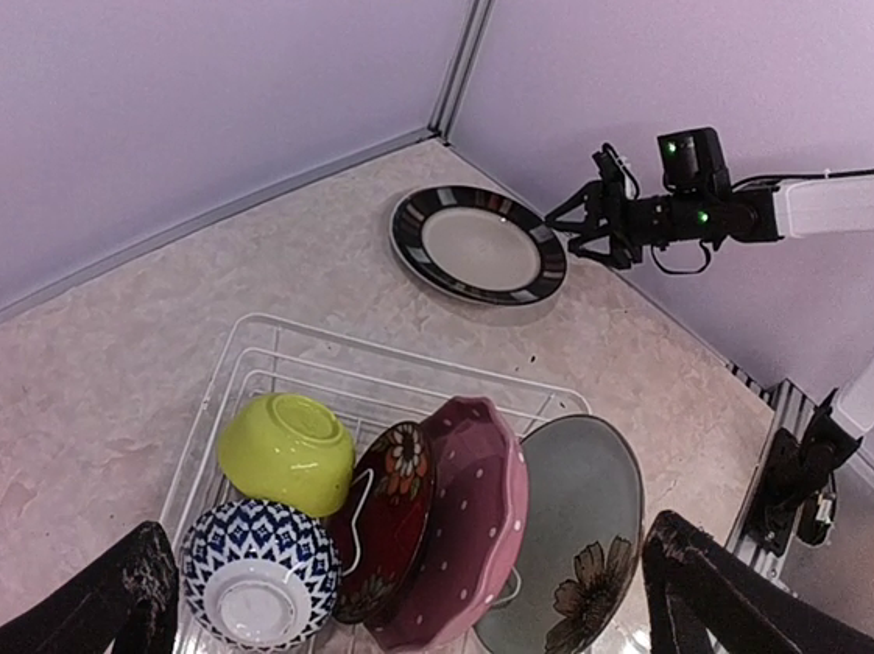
The remaining forward travel before the fingers are even with the lime green bowl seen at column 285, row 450 is 21 cm.
Laterally, the lime green bowl lies away from the gripper tips by 8 cm to the left.
Measured at the fingertips, my distance to the pink plate seen at column 480, row 499 is 25 cm.
To line up with the dark red plate seen at column 379, row 528, the gripper must shift left.
Along the gripper's pointing direction, the dark red plate seen at column 379, row 528 lies ahead of the fingertips by 19 cm.
